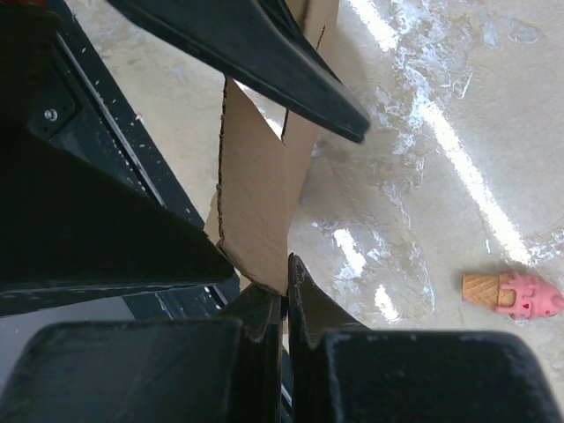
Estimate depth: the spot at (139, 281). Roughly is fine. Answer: 9 centimetres
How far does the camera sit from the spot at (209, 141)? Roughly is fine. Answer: 36 centimetres
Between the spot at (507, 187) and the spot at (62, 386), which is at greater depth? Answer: the spot at (507, 187)
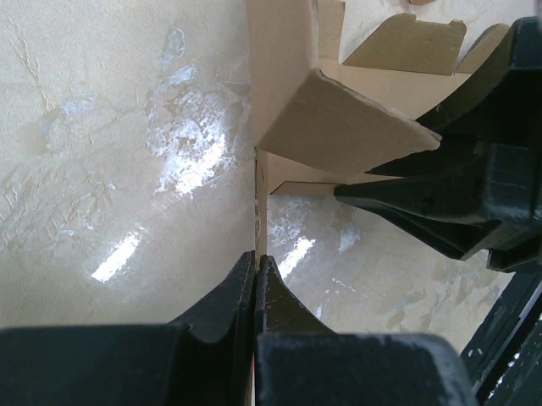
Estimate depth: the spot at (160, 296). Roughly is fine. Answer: 23 centimetres
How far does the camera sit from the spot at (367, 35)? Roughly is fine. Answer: 26 centimetres
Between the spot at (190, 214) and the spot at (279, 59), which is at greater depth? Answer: the spot at (190, 214)
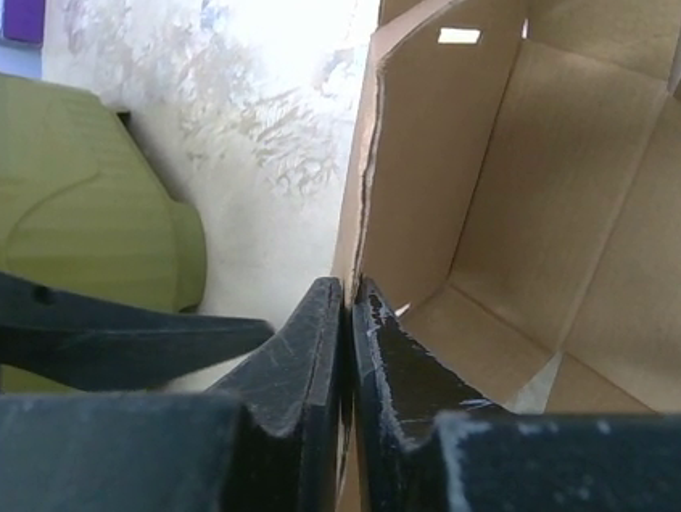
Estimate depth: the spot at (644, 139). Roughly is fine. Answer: 21 centimetres
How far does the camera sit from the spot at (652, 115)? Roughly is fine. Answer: 21 centimetres
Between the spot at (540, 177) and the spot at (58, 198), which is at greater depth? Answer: the spot at (58, 198)
